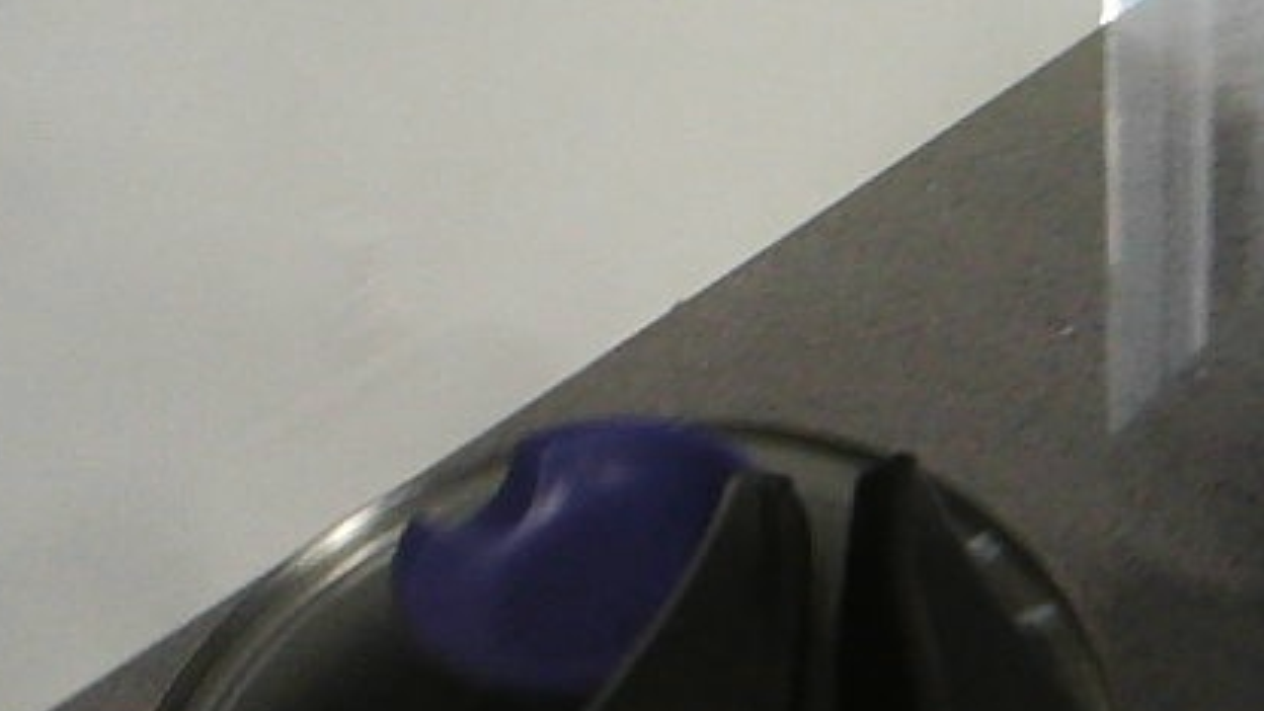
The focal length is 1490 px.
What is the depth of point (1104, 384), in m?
0.581
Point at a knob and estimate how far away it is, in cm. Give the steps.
Location: (572, 551)
Opposite edges: (462, 674), (634, 416)
Apparent span = sqrt((634 - 462)^2 + (674 - 416)^2) = 310 px
True span: about 5.0 cm
Depth = focal length * true span / apparent span = 1490 * 5.0 / 310 = 24.0 cm
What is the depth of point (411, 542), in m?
0.237
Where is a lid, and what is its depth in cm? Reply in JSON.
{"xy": [226, 706], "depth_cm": 27.3}
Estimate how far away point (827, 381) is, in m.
0.592
